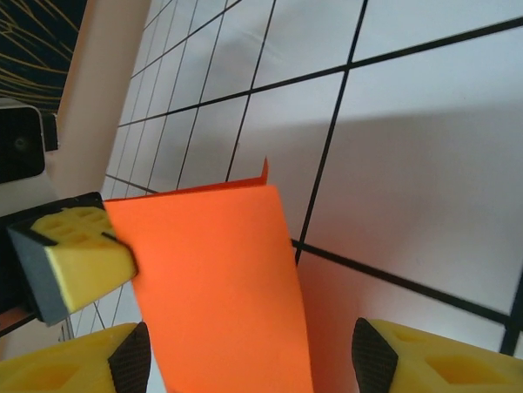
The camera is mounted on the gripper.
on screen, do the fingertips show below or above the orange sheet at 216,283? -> Below.
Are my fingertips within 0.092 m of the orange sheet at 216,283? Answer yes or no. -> Yes.
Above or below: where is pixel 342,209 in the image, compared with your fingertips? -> Above.
